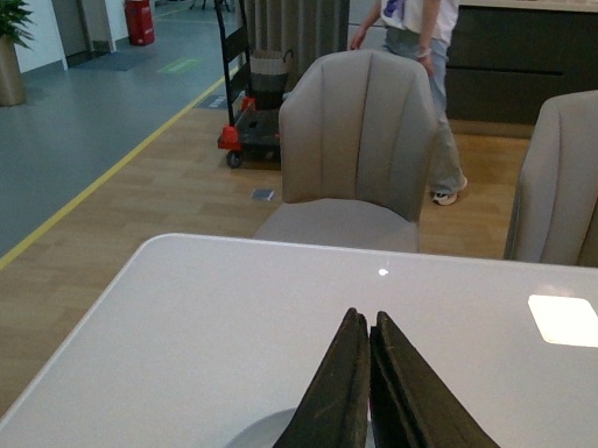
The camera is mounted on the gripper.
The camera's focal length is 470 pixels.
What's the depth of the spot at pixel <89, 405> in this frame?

51.3 centimetres

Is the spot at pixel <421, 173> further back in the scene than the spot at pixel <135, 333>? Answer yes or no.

Yes

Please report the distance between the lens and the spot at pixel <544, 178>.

105.1 centimetres

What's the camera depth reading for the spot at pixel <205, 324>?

62.5 centimetres

